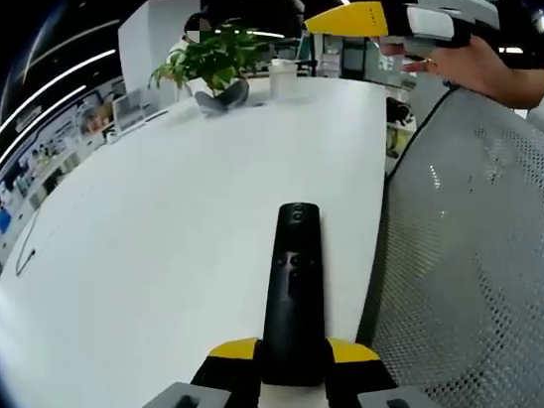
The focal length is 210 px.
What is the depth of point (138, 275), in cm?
15.8
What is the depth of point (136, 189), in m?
0.265
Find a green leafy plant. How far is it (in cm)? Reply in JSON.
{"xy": [208, 64], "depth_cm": 43.2}
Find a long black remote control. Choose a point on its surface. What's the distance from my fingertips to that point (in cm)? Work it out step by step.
Where the fingertips would meet: at (291, 315), depth ≈ 12.4 cm
Long black remote control: at (292, 360), depth ≈ 9.6 cm
Ahead = object depth - fingertip depth = 9.6 - 12.4 = -2.8 cm
Right of the fingertips ≈ 0.1 cm
Down from the fingertips ≈ 1.5 cm
Distance = √(ahead² + right² + down²) = √((-2.8)² + 0.1² + 1.5²) = 3.2 cm
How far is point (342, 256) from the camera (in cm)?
16.9
